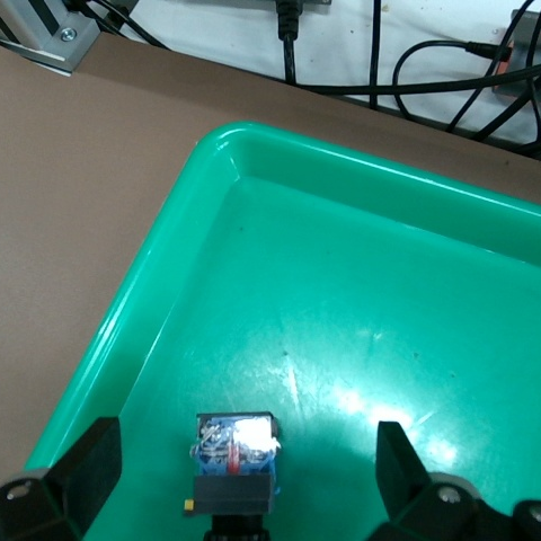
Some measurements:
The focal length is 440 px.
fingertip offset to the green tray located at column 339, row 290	Right: 0.043 m, up: 0.042 m, forward: 0.075 m.
